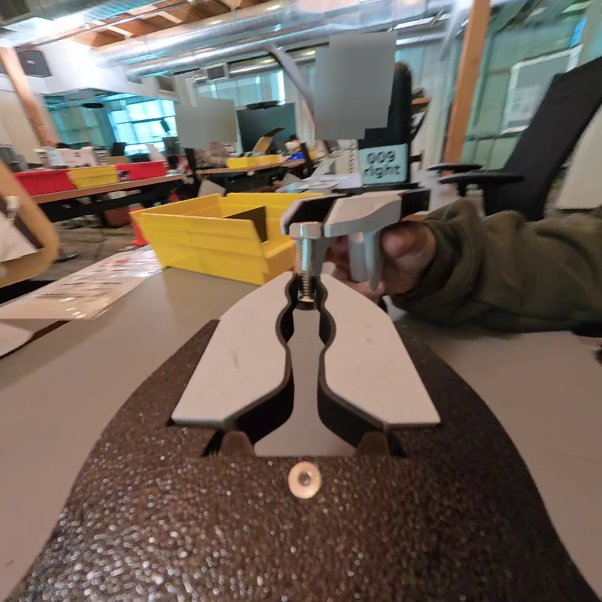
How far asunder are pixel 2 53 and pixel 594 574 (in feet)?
25.741

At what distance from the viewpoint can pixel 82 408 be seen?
23.1cm

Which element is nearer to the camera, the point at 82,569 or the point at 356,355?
the point at 82,569

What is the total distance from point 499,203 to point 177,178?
6.919 ft

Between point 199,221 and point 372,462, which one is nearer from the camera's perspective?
point 372,462

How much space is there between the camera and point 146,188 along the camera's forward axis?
6.509ft

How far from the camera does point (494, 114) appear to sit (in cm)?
477.3

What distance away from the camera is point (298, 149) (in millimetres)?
4712

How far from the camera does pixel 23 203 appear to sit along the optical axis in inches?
11.71

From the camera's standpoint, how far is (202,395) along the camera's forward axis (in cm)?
6.9

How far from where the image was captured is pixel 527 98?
4.449ft

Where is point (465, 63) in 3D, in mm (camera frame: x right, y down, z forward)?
(1796, -2600, 2829)

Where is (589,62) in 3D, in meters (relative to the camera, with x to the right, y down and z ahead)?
(0.908, -0.750, 0.805)

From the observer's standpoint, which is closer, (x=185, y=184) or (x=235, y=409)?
(x=235, y=409)

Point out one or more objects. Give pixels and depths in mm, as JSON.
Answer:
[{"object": "grey table", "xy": [110, 341], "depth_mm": 314}, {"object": "silver bolt", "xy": [305, 252], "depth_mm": 128}, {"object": "yellow bin", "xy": [213, 235], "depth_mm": 398}]

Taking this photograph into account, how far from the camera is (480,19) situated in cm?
264.6

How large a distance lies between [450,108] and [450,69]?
0.863 meters

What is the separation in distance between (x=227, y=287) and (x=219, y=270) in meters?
0.042
